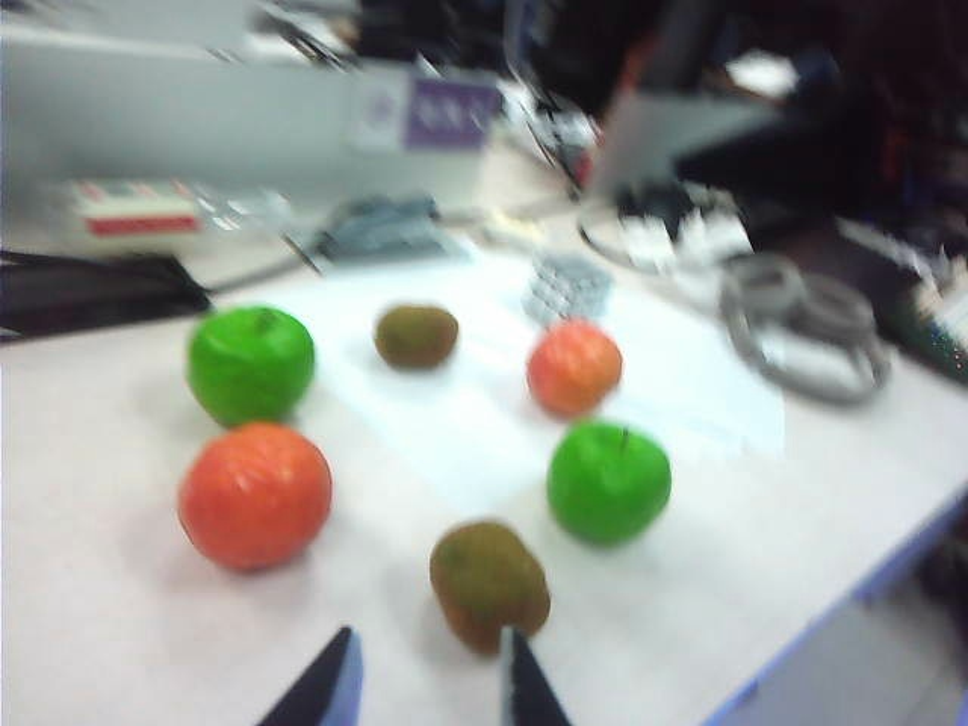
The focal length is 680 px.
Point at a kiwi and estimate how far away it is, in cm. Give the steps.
Position in the image: (489, 583)
Opposite edges: (441, 607), (536, 560)
Size in the image = sqrt((536 - 441)**2 + (607 - 560)**2) = 106 px
Real size ~ 5.4 cm
Distance = focal length * real size / size in the image = 680 * 5.4 / 106 = 34.6 cm
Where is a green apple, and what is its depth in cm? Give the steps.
Position in the image: (610, 475)
Opposite edges: (553, 456), (661, 511)
Size in the image = sqrt((661 - 553)**2 + (511 - 456)**2) = 121 px
Real size ~ 7.3 cm
Distance = focal length * real size / size in the image = 680 * 7.3 / 121 = 41.0 cm
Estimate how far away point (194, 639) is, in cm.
33.7
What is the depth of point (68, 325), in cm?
50.3
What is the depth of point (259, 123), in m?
0.645
